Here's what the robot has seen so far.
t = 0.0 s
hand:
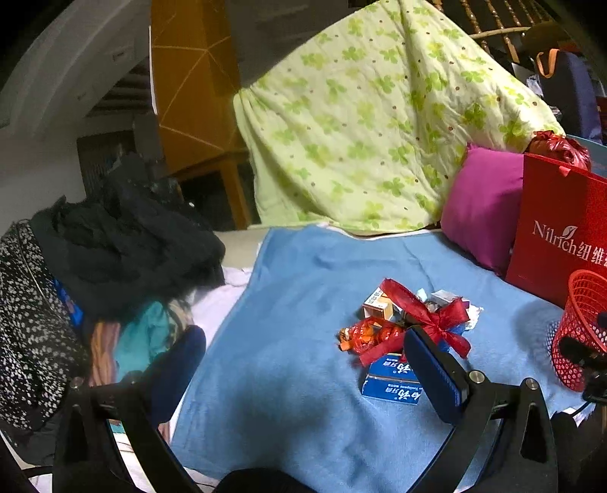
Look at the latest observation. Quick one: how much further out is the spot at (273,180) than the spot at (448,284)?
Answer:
approximately 629 millimeters
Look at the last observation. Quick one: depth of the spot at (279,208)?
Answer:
approximately 1194 millimeters
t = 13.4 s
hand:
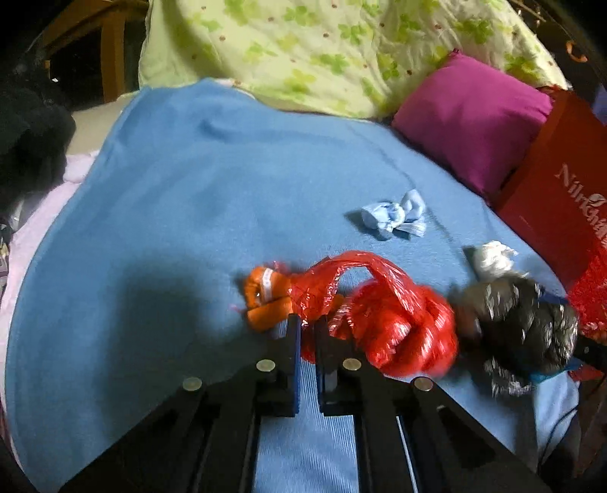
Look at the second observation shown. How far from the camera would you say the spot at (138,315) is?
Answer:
approximately 141 millimeters
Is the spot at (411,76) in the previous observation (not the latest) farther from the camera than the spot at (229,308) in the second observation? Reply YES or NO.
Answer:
YES
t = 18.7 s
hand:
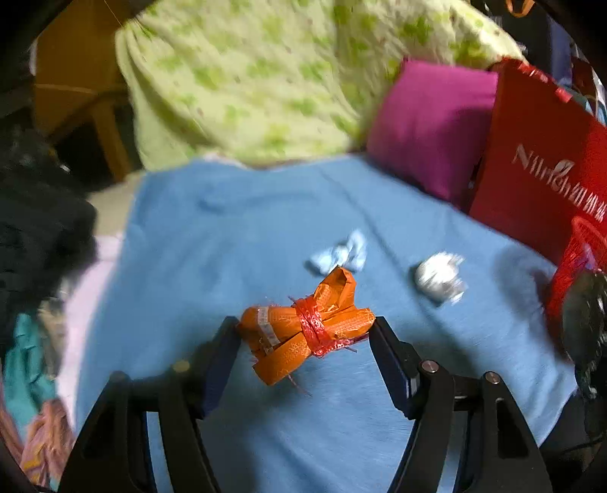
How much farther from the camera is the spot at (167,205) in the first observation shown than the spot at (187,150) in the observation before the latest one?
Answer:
585 millimeters
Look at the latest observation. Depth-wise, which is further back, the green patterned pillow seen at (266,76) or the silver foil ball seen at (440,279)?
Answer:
the green patterned pillow
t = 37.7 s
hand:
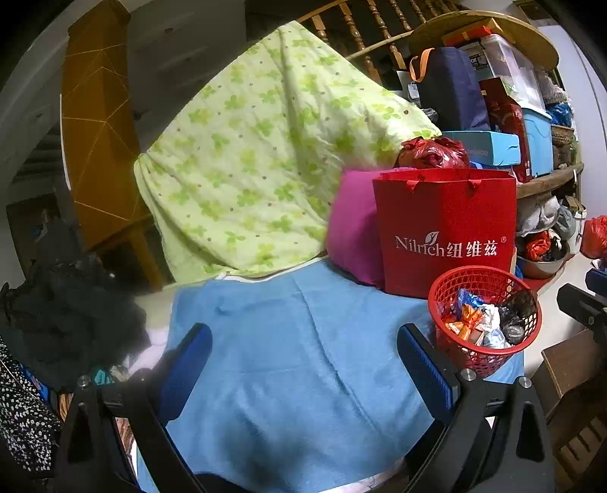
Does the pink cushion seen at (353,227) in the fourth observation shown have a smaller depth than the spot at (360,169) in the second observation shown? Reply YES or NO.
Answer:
NO
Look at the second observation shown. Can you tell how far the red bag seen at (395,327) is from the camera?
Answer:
approximately 103 millimeters
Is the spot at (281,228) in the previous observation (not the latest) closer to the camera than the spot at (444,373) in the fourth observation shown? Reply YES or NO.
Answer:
NO
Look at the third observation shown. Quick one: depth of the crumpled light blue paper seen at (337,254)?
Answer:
approximately 309 millimeters
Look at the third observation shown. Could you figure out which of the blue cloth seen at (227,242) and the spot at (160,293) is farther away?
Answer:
the blue cloth seen at (227,242)
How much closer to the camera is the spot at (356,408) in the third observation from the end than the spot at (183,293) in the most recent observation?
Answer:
804 millimeters
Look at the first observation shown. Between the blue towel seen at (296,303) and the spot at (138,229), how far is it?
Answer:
approximately 530 millimeters
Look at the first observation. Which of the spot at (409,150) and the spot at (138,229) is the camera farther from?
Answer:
the spot at (409,150)
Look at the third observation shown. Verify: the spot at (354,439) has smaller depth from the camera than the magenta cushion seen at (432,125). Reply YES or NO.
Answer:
YES
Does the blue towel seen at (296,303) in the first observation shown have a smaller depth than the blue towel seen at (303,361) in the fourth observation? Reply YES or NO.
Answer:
NO
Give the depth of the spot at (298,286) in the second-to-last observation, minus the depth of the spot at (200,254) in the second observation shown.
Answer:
120 millimeters
